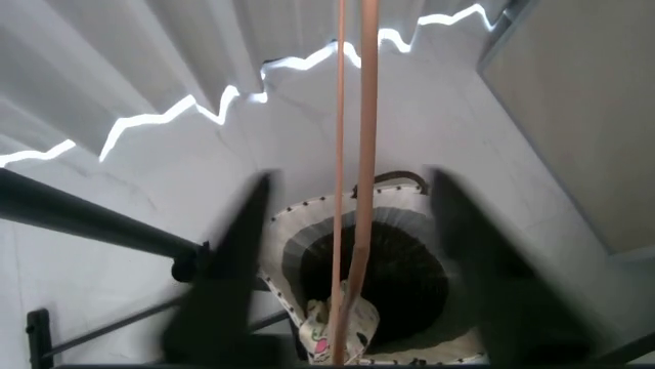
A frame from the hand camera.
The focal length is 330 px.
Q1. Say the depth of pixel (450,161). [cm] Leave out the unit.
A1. 114.7

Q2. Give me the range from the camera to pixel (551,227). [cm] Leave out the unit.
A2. 107.3

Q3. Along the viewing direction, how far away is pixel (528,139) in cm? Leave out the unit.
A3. 116.3

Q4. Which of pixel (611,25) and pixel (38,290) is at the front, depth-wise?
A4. pixel (611,25)

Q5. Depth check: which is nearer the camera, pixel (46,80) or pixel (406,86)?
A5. pixel (46,80)

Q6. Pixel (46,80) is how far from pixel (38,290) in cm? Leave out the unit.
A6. 63.5

